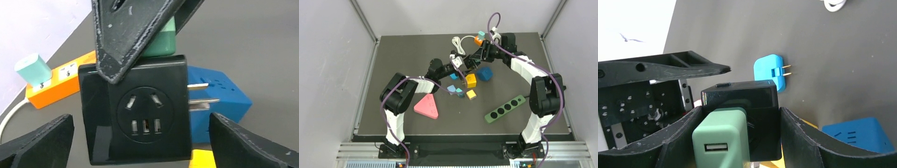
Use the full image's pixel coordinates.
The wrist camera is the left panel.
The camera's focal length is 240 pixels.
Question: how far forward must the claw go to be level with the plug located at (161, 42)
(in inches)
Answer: 0.7 inches

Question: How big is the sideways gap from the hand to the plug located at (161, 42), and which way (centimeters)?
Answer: right: 1.1 centimeters

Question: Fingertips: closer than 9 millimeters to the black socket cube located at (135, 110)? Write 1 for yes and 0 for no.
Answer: 0

